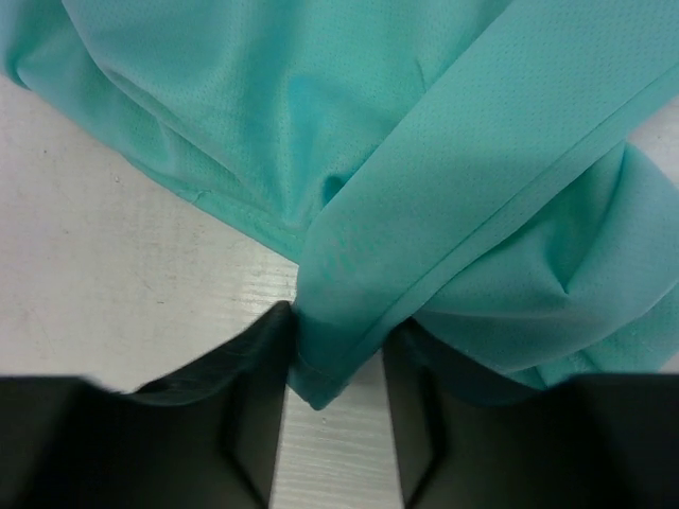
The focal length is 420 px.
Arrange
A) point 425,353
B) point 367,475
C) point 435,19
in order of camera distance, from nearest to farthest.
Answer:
1. point 425,353
2. point 435,19
3. point 367,475

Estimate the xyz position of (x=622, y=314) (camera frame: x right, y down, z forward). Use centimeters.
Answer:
(7.9, 1.7, 11.4)

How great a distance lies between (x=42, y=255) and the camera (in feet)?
0.62

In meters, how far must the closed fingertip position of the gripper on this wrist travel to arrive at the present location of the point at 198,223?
0.07

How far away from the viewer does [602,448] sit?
0.03 meters

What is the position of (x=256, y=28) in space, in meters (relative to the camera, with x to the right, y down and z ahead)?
(-0.023, -0.063, 0.116)

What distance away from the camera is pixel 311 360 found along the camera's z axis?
0.438ft

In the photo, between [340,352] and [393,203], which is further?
[340,352]

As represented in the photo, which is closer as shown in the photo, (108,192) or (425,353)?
(425,353)

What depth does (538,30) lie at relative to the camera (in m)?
0.09

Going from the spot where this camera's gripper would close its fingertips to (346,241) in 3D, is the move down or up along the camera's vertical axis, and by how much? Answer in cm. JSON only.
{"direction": "up", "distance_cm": 2.2}

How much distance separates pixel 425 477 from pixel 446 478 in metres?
0.01

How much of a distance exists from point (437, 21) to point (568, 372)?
0.12 metres

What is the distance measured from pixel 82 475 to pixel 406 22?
12.5cm

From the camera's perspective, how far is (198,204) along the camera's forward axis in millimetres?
156

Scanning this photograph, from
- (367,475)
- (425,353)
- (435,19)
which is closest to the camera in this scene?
(425,353)

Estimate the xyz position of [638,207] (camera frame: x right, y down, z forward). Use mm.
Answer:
(80, -12, 110)

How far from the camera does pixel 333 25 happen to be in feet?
0.40

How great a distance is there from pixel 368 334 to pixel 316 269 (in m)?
0.02

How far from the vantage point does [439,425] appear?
6.2cm

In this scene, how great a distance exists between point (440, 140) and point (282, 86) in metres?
0.05

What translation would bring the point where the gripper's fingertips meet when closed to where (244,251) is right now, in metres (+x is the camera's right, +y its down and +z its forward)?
(-0.034, -0.019, 0.017)

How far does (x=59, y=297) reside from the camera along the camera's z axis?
7.54 inches

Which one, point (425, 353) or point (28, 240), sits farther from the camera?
point (28, 240)

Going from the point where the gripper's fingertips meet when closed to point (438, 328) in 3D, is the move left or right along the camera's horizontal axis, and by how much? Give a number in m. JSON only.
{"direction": "right", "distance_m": 0.035}

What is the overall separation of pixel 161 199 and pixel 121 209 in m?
0.02

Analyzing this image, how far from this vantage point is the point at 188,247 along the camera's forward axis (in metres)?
0.17
